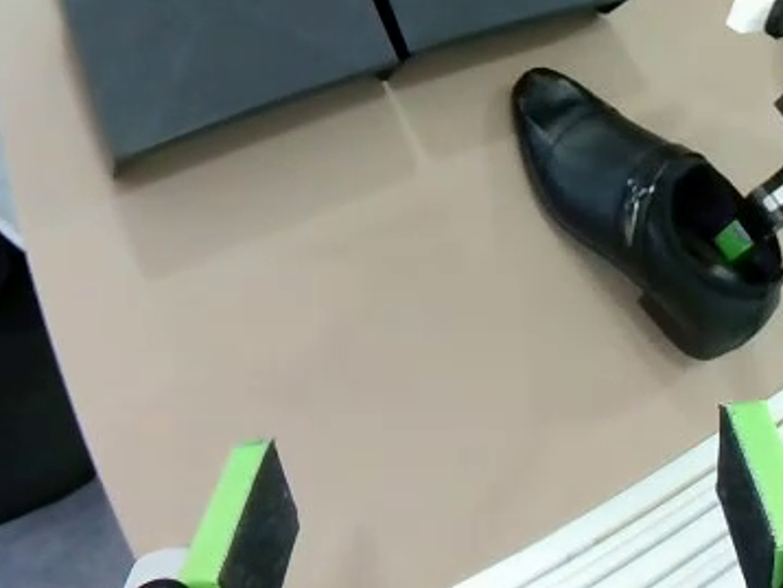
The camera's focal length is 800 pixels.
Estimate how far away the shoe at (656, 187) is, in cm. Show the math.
Real size ≈ 9.8 cm
Edge pixels: (594, 248), (693, 152)
Size in pixels = √((693 − 594)² + (248 − 152)²) = 138 px
Distance from the camera = focal length × real size / size in pixels = 800 × 9.8 / 138 = 56.8 cm
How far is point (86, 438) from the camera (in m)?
0.46
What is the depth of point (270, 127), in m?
0.58
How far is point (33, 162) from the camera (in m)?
0.52
